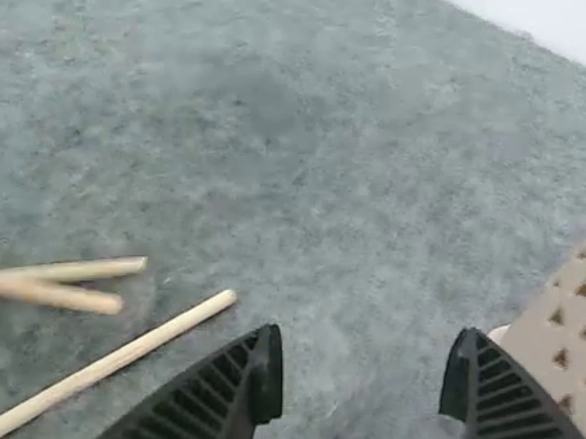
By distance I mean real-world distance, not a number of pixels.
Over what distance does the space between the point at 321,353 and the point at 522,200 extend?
0.387ft

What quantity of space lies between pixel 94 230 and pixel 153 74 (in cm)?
8.1

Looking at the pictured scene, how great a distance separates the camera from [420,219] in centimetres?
24.0

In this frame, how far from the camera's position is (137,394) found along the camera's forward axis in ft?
0.595

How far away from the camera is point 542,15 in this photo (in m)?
0.322

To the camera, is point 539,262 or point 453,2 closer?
point 539,262

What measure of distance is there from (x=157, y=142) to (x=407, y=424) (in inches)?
5.40

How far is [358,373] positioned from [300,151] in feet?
0.312

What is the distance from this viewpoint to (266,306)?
205 millimetres

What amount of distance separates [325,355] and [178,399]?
0.325 ft

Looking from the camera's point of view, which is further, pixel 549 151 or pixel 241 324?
pixel 549 151

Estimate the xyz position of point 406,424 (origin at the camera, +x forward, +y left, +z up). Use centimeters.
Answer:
(19.0, -3.5, -6.4)

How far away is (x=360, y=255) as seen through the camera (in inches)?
8.82

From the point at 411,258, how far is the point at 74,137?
0.135 metres

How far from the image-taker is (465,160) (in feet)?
0.871

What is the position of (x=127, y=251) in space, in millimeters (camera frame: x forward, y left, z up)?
(208, 56, -11)

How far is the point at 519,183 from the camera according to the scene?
263 mm

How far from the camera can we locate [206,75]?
0.864 ft

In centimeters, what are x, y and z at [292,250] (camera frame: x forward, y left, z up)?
(22.0, 0.0, -1.1)

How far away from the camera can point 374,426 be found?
188 millimetres

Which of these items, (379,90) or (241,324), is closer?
(241,324)
